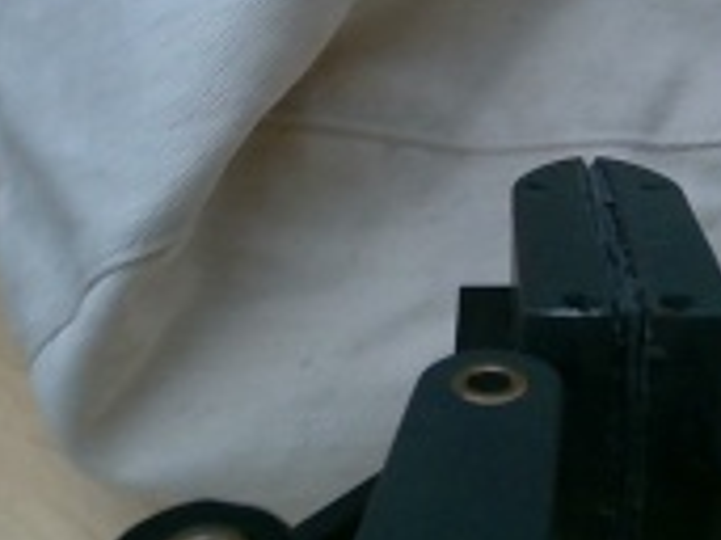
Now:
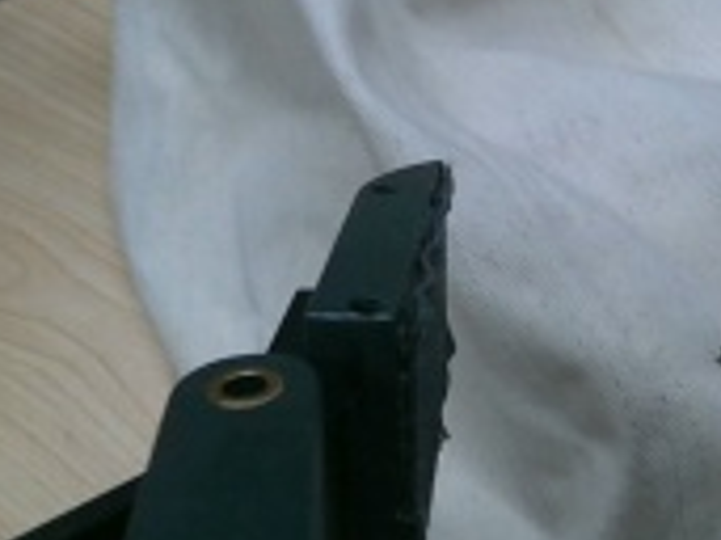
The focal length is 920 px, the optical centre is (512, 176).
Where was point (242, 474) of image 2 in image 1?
on the gripper
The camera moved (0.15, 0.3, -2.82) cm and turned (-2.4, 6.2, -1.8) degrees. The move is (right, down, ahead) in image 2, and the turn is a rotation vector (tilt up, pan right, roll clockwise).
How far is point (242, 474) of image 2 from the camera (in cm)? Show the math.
Match in image 1: it moves with the camera, so can't triangulate
Depth by eye ≈ 5.9 cm
